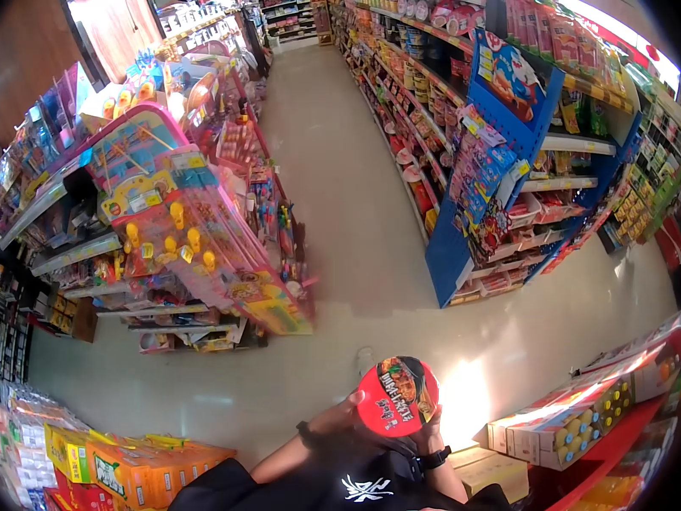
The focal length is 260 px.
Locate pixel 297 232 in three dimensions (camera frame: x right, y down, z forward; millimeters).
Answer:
(-259, -138, 1571)

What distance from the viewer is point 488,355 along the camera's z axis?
4.653 ft

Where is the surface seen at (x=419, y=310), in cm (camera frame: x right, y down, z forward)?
(51.3, 35.6, 160.5)

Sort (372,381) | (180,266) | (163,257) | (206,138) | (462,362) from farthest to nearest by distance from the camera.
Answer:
(462,362)
(206,138)
(180,266)
(163,257)
(372,381)

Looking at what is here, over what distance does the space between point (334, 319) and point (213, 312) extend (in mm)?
805

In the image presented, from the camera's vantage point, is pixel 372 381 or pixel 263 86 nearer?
pixel 372 381

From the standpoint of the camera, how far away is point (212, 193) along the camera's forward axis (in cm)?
49.3

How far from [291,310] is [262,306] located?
15.7 cm

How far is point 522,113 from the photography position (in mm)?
516

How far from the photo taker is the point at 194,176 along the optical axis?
463 millimetres

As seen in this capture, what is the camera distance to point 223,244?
669mm

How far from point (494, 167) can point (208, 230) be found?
2.833ft

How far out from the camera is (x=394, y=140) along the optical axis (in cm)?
209.6

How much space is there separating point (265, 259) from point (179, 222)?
0.285 m

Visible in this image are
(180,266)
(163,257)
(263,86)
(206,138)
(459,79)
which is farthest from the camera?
(263,86)

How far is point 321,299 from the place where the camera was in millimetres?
1740

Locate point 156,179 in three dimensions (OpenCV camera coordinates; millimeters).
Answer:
(-386, -161, 434)

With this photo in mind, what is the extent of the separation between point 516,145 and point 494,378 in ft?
4.455

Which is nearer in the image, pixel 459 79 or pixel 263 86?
pixel 459 79

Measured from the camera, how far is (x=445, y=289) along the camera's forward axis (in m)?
1.417

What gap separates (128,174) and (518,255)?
169.5 cm

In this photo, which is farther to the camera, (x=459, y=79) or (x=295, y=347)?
(x=295, y=347)

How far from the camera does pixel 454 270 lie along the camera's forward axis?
1283 mm
